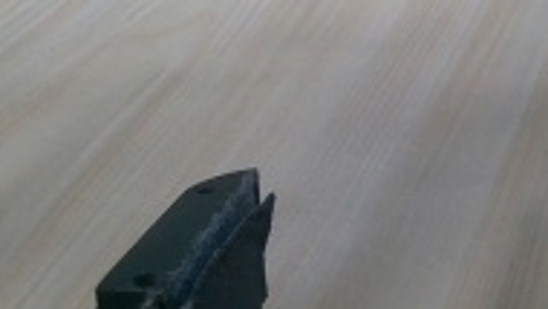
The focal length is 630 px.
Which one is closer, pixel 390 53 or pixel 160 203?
pixel 160 203

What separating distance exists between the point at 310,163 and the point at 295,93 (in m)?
0.032

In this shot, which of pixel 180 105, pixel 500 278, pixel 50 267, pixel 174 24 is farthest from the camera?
pixel 174 24

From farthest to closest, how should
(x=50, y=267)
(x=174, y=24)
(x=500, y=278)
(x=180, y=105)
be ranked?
(x=174, y=24) → (x=180, y=105) → (x=50, y=267) → (x=500, y=278)

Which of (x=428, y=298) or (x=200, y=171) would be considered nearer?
(x=428, y=298)

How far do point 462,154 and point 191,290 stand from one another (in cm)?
13.1

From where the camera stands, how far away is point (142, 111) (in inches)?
8.68

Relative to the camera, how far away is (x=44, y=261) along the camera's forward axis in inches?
7.32

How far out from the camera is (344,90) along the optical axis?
0.700 ft

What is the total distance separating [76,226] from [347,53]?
0.345 feet

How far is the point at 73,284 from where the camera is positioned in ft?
0.588

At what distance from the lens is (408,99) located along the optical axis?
0.206 metres

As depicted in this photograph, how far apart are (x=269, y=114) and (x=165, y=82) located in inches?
1.61

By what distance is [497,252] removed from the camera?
0.163 metres

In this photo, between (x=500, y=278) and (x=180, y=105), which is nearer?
(x=500, y=278)

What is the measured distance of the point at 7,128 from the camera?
0.224 m

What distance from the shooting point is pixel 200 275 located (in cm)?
7.8

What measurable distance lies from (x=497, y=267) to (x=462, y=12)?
4.46 inches

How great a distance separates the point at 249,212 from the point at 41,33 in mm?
187

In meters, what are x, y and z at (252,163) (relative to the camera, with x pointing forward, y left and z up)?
(0.198, 0.006, -0.003)

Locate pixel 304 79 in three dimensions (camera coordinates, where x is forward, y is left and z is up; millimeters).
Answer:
(220, -11, 26)

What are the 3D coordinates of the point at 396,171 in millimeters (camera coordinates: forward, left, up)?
(187, -37, -5)

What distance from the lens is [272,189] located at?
0.625 feet
